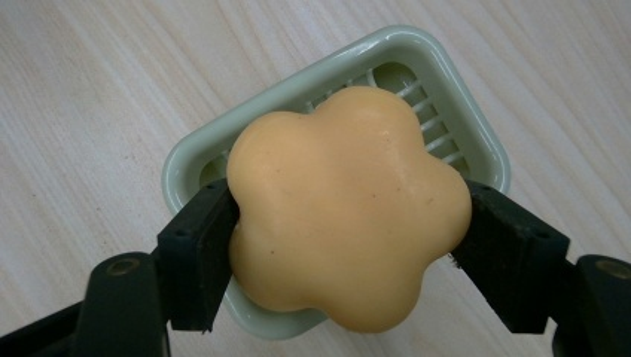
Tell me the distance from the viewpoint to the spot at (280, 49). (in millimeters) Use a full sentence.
The range from the camera to the spot at (280, 49) is 154 millimeters.

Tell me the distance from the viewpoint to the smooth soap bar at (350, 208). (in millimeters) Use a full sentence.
The range from the camera to the smooth soap bar at (350, 208) is 74 millimeters.

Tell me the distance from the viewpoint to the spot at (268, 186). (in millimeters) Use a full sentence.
The range from the camera to the spot at (268, 186) is 75 millimeters.

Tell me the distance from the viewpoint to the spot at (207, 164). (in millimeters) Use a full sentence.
The range from the camera to the spot at (207, 164) is 128 millimeters.

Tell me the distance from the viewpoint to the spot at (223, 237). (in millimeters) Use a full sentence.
The range from the camera to the spot at (223, 237) is 80 millimeters.

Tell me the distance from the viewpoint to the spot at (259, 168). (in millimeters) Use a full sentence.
The range from the camera to the spot at (259, 168) is 76 millimeters.

